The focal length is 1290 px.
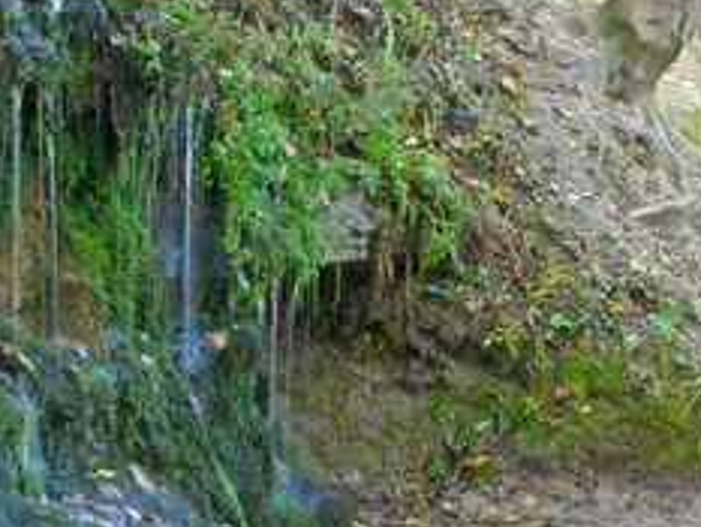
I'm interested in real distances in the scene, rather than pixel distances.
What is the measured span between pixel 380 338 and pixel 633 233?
253cm

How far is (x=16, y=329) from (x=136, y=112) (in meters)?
1.38

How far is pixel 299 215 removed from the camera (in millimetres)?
7914

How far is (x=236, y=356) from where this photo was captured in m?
7.62

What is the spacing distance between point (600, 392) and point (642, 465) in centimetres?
56

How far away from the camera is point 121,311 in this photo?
698 cm

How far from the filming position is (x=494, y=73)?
10.8m

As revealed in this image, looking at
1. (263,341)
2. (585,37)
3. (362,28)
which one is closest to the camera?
(263,341)

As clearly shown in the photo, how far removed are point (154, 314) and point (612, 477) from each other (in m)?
3.40

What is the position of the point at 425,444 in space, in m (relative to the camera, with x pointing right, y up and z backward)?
(0.50, -1.23, -8.81)

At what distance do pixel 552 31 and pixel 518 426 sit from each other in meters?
4.74

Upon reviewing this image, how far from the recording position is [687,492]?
8.56 metres

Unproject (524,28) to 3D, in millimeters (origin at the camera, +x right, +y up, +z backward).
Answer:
(1541, 2094, -11843)

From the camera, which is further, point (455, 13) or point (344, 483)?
point (455, 13)

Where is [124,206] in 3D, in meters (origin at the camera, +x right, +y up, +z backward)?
(-1.25, 0.32, -7.05)

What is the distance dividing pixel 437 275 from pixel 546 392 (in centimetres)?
109

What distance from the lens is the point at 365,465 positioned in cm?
865

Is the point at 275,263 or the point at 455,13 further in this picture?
the point at 455,13

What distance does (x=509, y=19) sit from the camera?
38.8 feet

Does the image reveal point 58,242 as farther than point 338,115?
No

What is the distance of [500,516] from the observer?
324 inches

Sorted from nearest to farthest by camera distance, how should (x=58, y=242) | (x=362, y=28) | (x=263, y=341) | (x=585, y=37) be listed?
(x=58, y=242) < (x=263, y=341) < (x=362, y=28) < (x=585, y=37)

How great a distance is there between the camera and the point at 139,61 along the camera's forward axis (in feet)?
22.6
